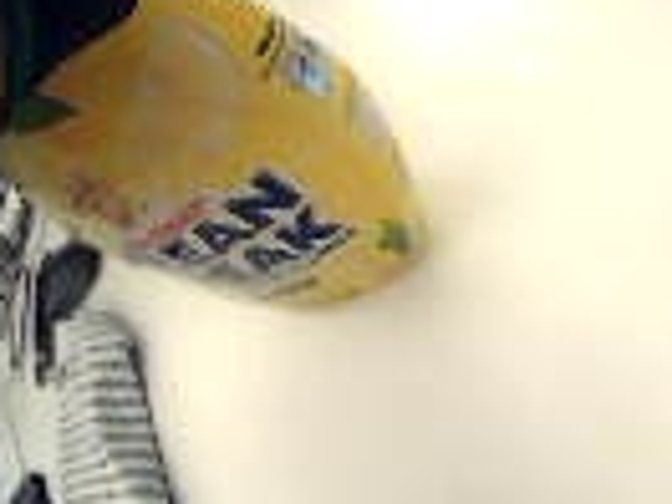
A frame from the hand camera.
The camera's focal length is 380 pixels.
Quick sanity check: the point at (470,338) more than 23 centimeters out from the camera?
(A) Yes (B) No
B

